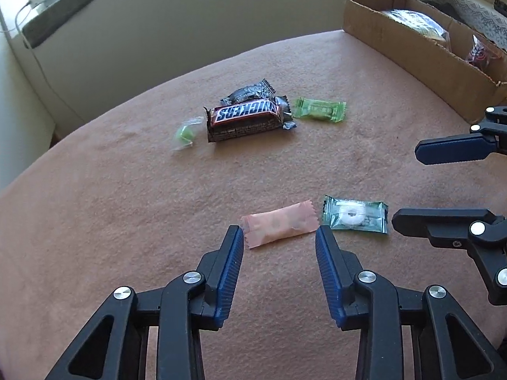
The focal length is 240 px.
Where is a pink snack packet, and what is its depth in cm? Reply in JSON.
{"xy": [261, 228], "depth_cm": 15.1}
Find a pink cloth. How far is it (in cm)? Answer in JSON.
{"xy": [112, 209], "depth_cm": 16.6}
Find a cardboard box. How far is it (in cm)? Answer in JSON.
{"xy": [456, 81], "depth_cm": 19.2}
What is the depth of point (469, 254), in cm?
7.8
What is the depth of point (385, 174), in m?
0.173
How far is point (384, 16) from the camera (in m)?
0.229
